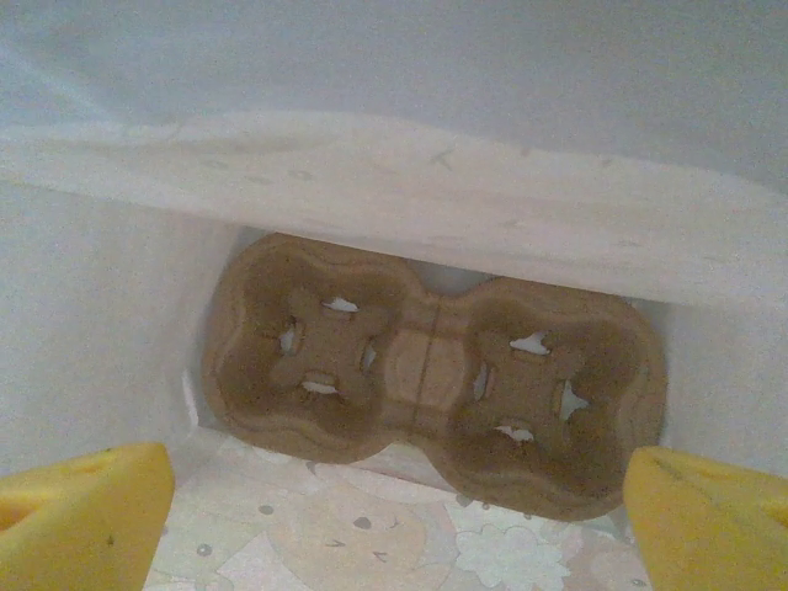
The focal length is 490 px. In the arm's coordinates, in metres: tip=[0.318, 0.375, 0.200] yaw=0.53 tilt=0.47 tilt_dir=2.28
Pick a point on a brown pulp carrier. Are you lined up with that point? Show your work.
Brown pulp carrier: at (430, 382)
Going straight down, the gripper lands at: (423, 365)
Offset right in the picture ≈ 0.004 m
Offset up in the picture ≈ -0.008 m
Picture right, in the arm's axes = (cos(yaw), sin(yaw)) = (cos(0.53), sin(0.53)) = (0.863, 0.506)
Picture up, in the arm's axes = (-sin(yaw), cos(yaw)) = (-0.506, 0.863)
Move = offset right × picture right + offset up × picture up = 0.004 × (0.863, 0.506) + (-0.008) × (-0.506, 0.863) = (0.008, -0.005) m
Goal = tip + move = (0.318, 0.375) + (0.008, -0.005) = (0.326, 0.370) m
Distance to move = √(0.008² + (-0.005)²) = 0.009 m
Lined up (within 0.02 m)? 0.009 < 0.02, so yes
